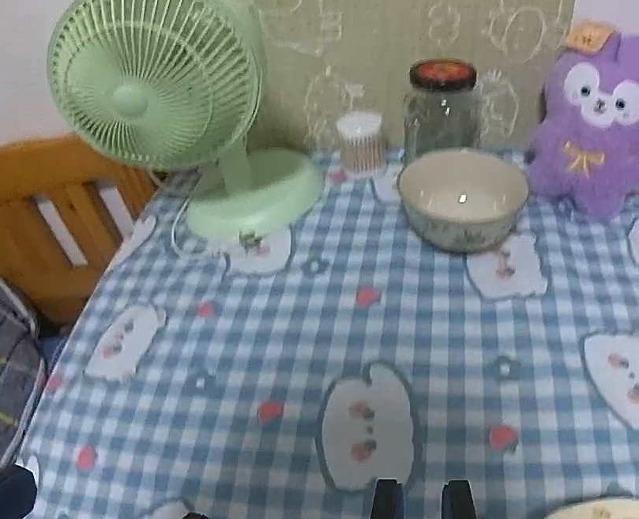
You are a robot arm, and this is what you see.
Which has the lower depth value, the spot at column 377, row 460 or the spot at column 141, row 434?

spot at column 377, row 460

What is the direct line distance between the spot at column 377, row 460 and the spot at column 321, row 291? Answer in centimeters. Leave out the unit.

18.3

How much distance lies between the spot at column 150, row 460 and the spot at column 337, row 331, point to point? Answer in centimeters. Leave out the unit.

19.8

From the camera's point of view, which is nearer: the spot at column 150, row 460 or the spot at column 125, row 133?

spot at column 150, row 460

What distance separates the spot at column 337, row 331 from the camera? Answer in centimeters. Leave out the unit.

42.7

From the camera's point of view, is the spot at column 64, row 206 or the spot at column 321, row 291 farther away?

spot at column 64, row 206

